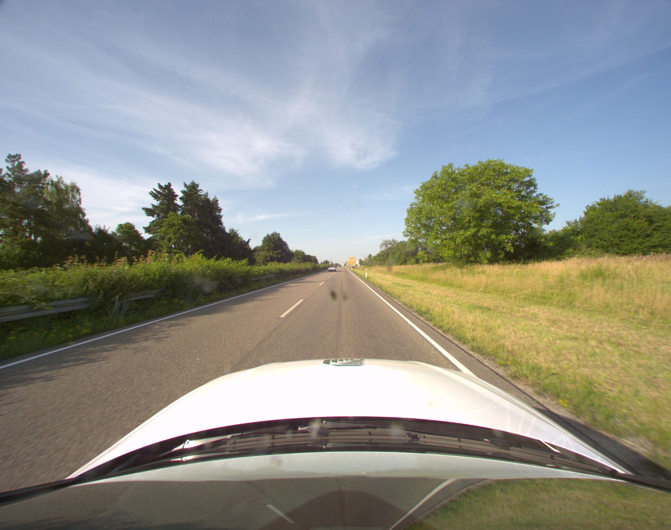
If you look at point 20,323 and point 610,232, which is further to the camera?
point 610,232

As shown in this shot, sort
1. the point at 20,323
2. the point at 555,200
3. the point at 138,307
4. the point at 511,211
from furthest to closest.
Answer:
the point at 555,200 > the point at 511,211 > the point at 138,307 > the point at 20,323

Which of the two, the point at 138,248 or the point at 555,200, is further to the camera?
the point at 138,248

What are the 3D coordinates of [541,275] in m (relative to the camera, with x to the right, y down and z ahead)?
(9.83, 0.56, 12.26)

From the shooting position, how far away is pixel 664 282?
814cm

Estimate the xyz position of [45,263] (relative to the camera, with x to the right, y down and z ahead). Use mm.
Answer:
(-25241, 20, 21528)

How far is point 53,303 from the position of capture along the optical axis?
227 inches

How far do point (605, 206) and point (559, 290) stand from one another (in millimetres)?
26295

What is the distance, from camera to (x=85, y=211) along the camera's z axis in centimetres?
2693

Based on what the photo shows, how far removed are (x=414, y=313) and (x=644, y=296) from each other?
5.72 metres

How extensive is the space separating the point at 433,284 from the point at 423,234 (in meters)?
10.3

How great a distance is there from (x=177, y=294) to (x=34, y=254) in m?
22.3

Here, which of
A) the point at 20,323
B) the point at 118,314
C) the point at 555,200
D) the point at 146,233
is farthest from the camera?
the point at 146,233

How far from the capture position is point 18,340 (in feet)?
15.5

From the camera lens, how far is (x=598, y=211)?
88.1ft

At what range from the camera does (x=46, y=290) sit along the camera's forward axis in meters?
5.82

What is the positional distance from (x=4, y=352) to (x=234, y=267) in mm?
11041

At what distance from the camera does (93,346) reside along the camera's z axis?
5.05m

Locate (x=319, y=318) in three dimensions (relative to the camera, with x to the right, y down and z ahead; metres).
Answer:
(-0.62, 1.58, 7.31)

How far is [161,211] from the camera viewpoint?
3961cm

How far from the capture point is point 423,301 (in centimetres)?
994

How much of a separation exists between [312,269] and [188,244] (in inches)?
921
